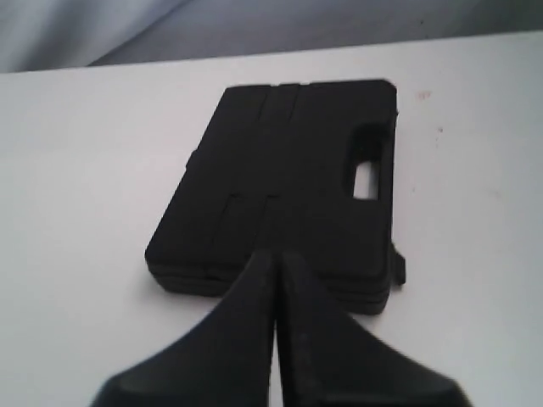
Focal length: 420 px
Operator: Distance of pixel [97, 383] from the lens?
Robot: 361mm
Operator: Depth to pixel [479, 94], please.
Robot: 525mm
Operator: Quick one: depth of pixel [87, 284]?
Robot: 433mm
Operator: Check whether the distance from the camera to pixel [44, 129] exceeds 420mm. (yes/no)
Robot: Yes
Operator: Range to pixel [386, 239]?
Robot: 345mm
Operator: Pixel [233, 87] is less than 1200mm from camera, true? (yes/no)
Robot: Yes
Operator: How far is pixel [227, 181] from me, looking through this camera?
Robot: 422mm
